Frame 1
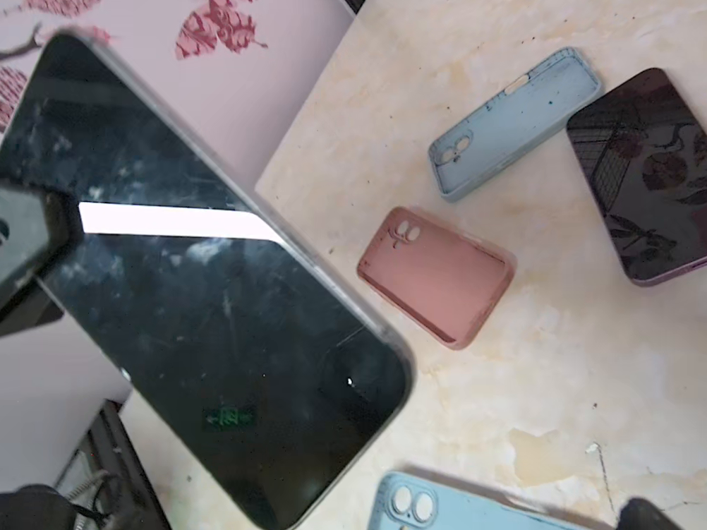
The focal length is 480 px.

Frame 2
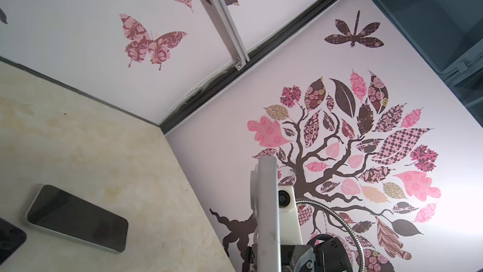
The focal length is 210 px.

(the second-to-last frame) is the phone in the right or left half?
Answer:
right
